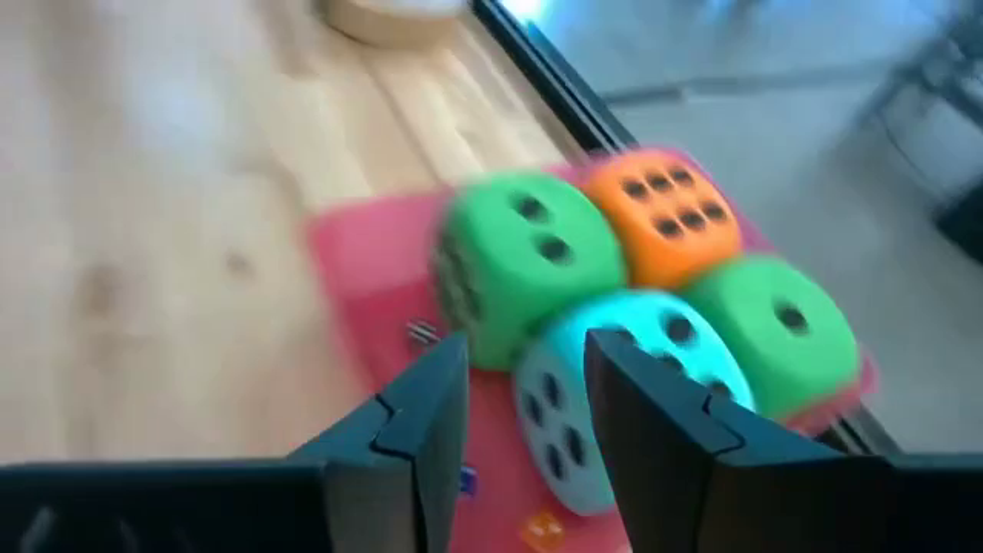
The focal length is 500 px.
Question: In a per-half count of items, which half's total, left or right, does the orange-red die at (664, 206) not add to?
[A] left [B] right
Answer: A

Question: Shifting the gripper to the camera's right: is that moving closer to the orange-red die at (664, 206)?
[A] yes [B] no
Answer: A

